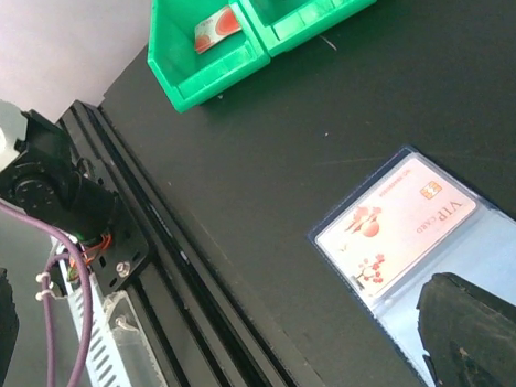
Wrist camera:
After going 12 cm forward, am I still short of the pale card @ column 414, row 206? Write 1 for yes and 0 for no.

1

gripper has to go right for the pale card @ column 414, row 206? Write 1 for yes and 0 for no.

1

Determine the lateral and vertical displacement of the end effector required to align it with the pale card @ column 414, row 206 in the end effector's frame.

13.3 cm to the right, 8.8 cm down

